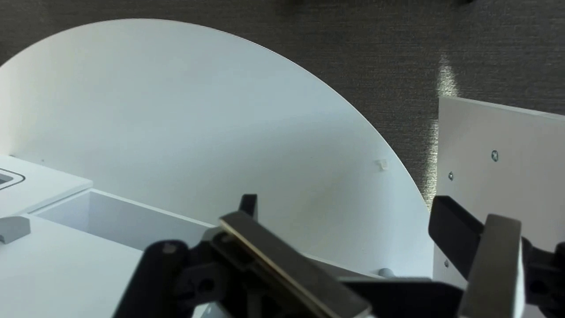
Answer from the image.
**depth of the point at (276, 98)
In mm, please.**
approximately 448 millimetres

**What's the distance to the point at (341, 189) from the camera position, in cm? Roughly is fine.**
approximately 46 centimetres

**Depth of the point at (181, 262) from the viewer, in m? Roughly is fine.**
approximately 0.10 metres

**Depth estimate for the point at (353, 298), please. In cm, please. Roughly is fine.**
approximately 7 centimetres

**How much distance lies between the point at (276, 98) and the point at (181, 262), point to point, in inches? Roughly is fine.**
approximately 15 inches

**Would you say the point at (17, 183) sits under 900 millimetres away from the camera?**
yes

